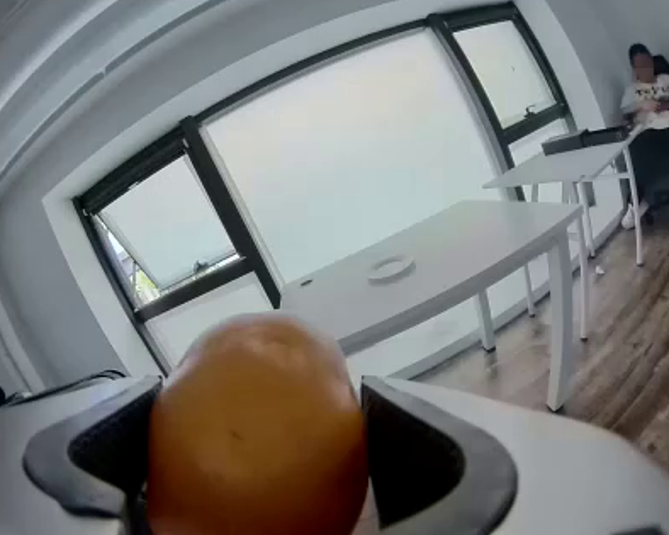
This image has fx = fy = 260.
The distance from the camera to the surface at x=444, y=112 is 1.469 meters.
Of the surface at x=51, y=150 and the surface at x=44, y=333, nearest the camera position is the surface at x=51, y=150.
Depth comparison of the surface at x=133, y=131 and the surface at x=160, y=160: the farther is the surface at x=160, y=160.
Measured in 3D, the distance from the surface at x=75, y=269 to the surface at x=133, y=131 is 0.839 meters.
